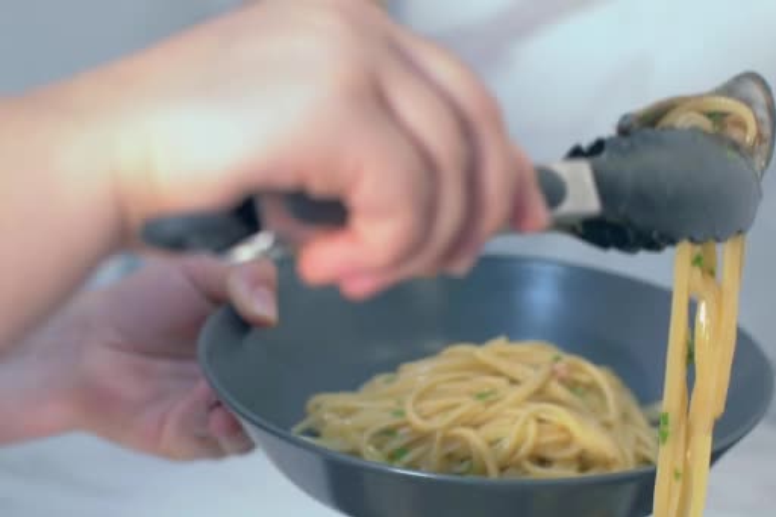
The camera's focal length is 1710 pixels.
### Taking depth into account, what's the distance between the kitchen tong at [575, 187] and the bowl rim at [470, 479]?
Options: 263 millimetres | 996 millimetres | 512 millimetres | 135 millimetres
135 millimetres

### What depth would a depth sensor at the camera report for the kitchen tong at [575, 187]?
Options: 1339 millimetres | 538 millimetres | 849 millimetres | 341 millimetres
538 millimetres

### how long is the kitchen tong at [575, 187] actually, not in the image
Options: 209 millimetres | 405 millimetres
209 millimetres

